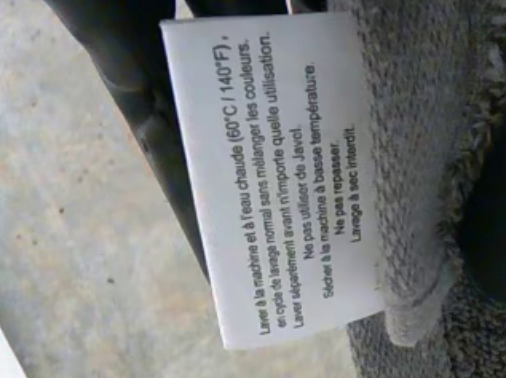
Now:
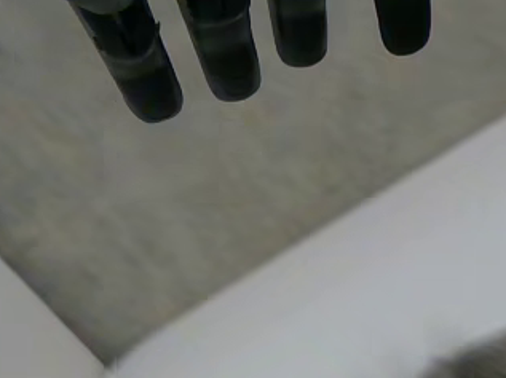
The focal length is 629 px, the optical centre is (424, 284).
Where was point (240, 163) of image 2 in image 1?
out of view
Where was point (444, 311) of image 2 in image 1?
out of view
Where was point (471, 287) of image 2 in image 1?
out of view
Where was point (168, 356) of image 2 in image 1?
out of view
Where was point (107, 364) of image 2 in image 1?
out of view
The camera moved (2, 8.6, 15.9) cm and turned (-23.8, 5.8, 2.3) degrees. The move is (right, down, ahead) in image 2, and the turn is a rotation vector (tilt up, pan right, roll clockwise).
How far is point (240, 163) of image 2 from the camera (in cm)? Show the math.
Same point in image 1: out of view, so can't triangulate
Depth by eye ≈ 60.9 cm
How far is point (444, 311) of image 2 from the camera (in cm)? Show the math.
Same point in image 1: out of view, so can't triangulate
Depth by eye ≈ 37.8 cm
